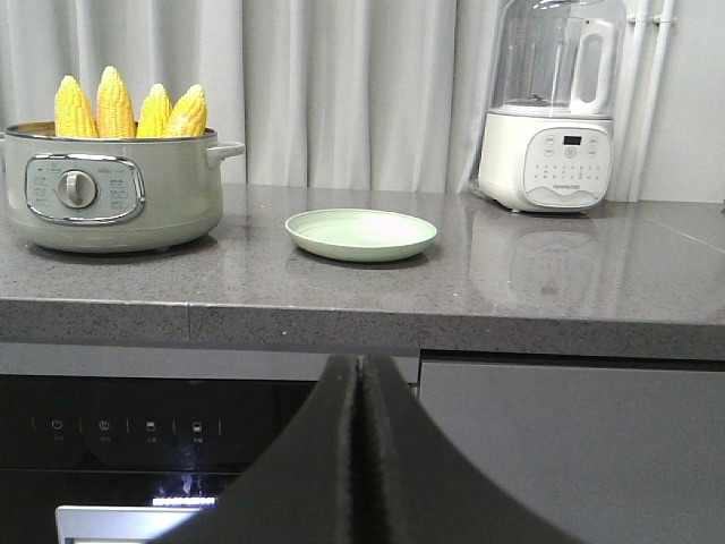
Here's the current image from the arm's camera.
the depth at the surface at x=70, y=285? Answer in a sentence. -> That's 56.5 cm.
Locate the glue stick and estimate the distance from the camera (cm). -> This photo doesn't show any glue stick.
